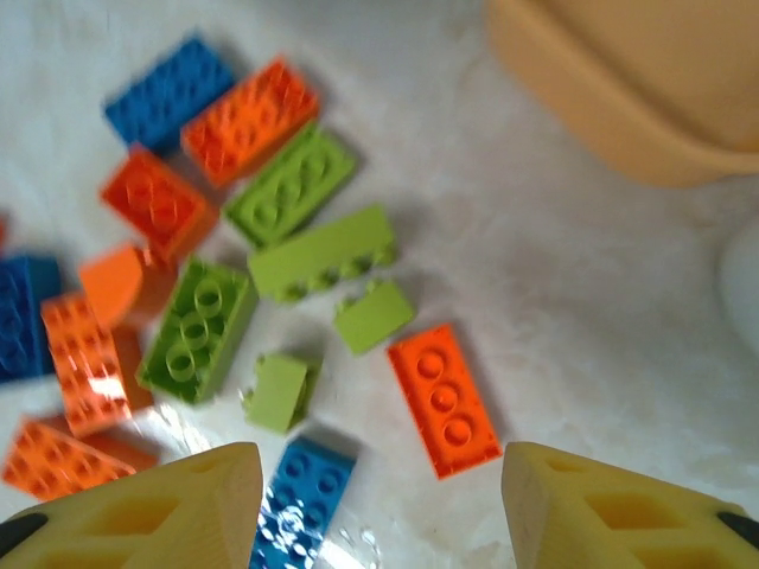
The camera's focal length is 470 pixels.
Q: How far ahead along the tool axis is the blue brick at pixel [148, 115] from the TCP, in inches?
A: 6.8 in.
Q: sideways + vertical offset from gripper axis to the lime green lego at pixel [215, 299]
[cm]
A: Left: 7.8 cm, down: 2.7 cm.
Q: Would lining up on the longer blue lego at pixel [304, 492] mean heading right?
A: Nope.
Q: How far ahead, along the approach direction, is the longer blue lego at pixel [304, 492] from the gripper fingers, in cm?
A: 7.7 cm.
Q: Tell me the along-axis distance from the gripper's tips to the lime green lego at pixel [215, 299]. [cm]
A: 12.7 cm.
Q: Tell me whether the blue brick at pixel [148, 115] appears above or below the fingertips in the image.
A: Above.
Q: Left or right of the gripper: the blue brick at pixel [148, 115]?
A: Left.
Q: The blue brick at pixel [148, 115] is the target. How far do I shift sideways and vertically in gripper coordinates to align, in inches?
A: Left: 4.4 in, up: 2.0 in.
